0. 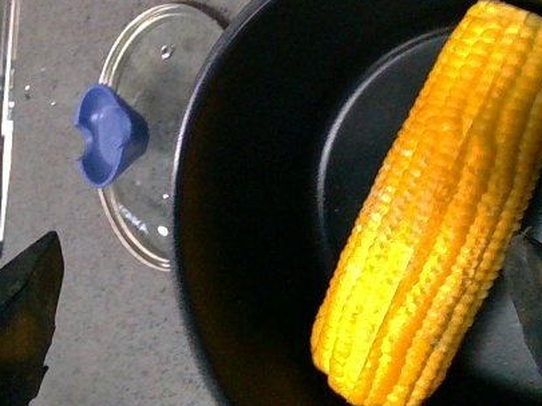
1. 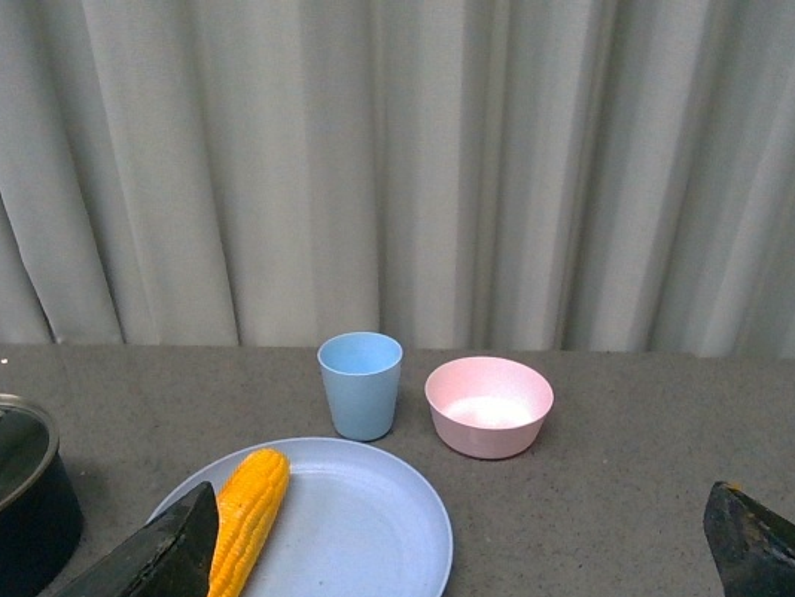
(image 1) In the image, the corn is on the left.
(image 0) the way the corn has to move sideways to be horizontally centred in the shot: left.
